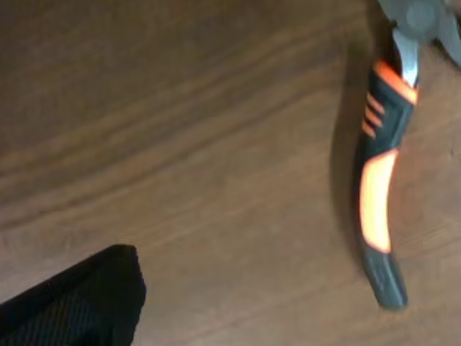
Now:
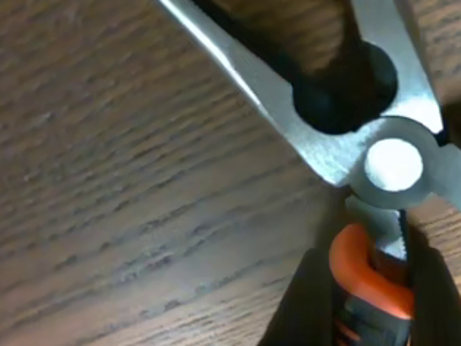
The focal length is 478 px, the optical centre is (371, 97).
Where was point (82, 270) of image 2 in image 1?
[200, 98]
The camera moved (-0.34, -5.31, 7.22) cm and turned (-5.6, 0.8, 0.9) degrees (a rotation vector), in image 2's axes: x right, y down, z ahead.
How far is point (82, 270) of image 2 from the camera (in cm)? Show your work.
Match in image 1: (200, 98)
Lens distortion: small
With the camera's turn undone = (200, 98) rotated by (5.6, -0.8, -0.9) degrees = (191, 54)
Parallax in y = 54 − 270 = -216 px
Pixels from centre = 54 − 97 = -43 px
Depth = (focal length × move down − pixels from centre × move ahead) / parallax = (478 × (-5.31) − (-43) × 7.22) / (-216) = (-2538.18 − (-310.46)) / (-216) = -2227.72 / (-216) = 10.3 cm
